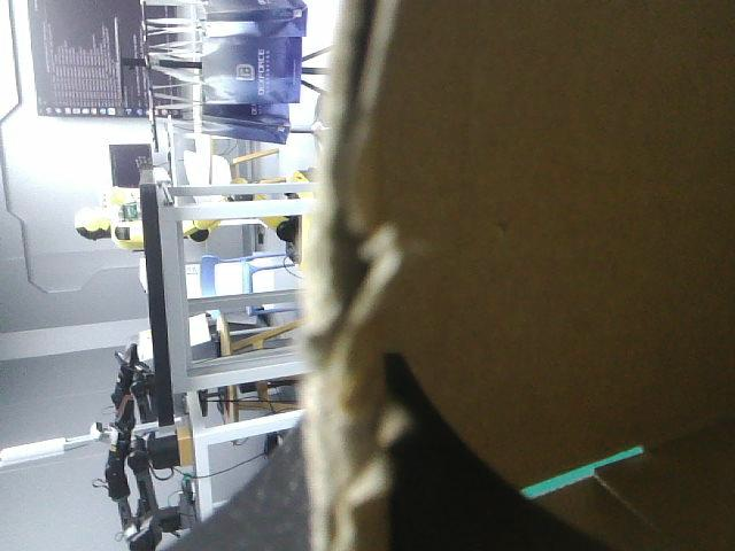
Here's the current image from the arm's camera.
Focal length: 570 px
Q1. The spot at pixel [39, 137] — depth?
A1. 4.53 m

Q2. The spot at pixel [159, 439] and the spot at pixel [294, 440]: which of them is farther from the lens?
A2. The spot at pixel [159, 439]

Q3. Tell me: the spot at pixel [236, 520] or the spot at pixel [33, 136], which is nearer the camera?
A3. The spot at pixel [236, 520]

Q4. Is the spot at pixel [284, 456] less than 0.037 m from the camera?
A4. Nope

Q5. Could you estimate how far the spot at pixel [36, 148] is from the camera?
A5. 4.55 m

Q6. Now find how far the spot at pixel [159, 439] is from the spot at pixel [33, 136].
A6. 3.41 m

